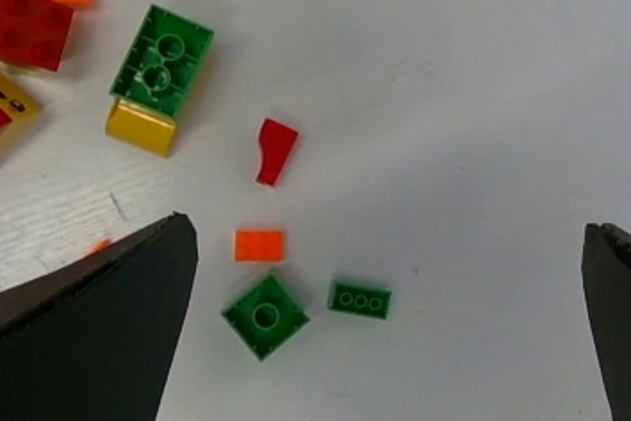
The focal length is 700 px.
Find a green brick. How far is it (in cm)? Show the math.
Pixel: (157, 74)
Edge pixels: (143, 106), (182, 18)
Span in the image = √((182 - 143)² + (106 - 18)²) = 96 px
True span ≈ 4.6 cm
Distance from the camera = focal length × true span / span in the image = 700 × 4.6 / 96 = 33.5 cm
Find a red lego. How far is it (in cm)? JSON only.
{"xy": [22, 31], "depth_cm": 31.2}
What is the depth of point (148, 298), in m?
0.125
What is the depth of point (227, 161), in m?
0.371
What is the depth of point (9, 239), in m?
0.338
